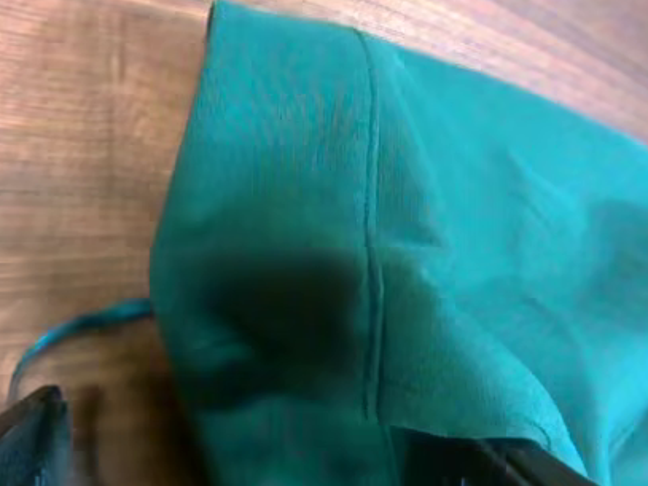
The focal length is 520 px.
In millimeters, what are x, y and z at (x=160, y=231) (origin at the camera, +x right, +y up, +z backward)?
(-41, 3, -126)

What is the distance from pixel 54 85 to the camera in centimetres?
11.1

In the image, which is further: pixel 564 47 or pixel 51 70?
pixel 564 47

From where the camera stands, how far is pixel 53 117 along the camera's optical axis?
110mm

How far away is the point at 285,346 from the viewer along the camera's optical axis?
127 mm

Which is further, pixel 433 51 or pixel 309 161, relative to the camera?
pixel 433 51

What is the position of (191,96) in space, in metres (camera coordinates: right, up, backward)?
(-0.036, 0.040, -0.135)

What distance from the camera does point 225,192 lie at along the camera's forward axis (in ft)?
0.433

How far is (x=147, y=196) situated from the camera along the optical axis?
12.5 cm

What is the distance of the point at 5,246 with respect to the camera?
0.102m

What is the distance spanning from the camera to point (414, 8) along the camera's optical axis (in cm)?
20.5

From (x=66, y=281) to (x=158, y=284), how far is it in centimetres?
2.2

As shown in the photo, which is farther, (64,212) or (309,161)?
(309,161)

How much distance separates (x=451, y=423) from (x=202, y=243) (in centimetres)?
7.1

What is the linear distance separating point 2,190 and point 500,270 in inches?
6.99

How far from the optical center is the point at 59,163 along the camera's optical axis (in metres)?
0.111

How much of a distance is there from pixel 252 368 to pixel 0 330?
58 millimetres

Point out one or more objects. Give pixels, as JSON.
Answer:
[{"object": "loose green thread", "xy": [113, 314]}, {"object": "clothes", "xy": [381, 228]}]
